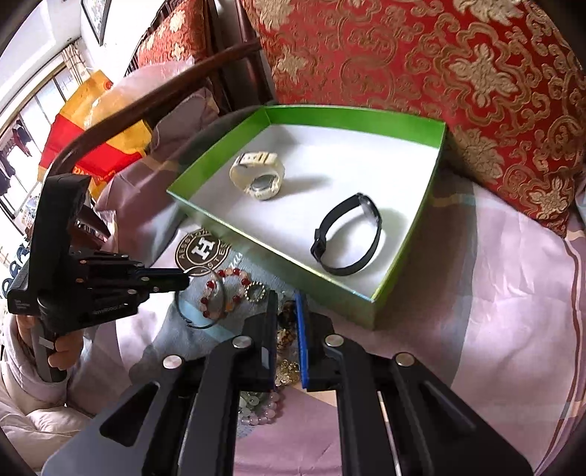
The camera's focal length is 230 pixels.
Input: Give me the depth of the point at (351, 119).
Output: 10.0 in.
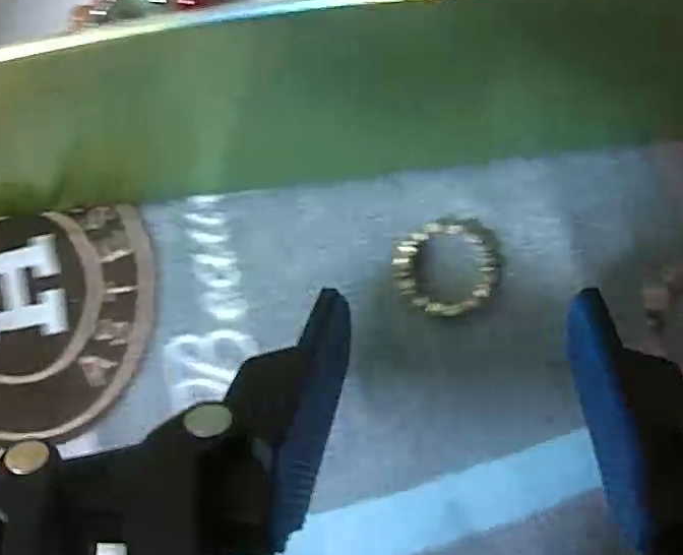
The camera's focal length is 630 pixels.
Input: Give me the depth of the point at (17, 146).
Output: 4.5 in.
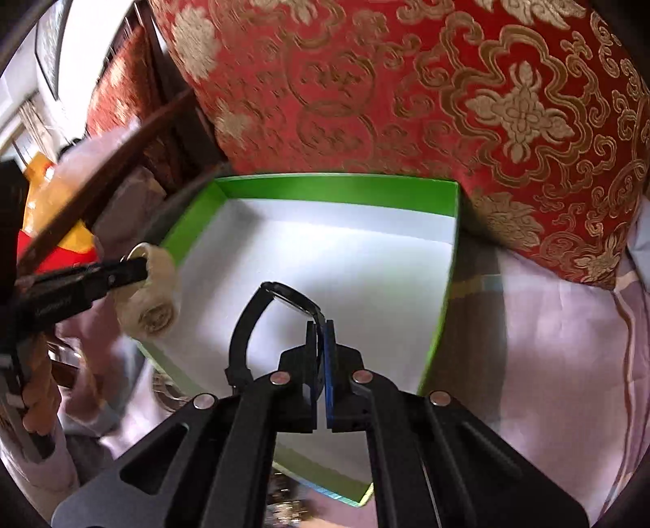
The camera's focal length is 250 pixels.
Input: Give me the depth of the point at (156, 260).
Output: 6.2 in.
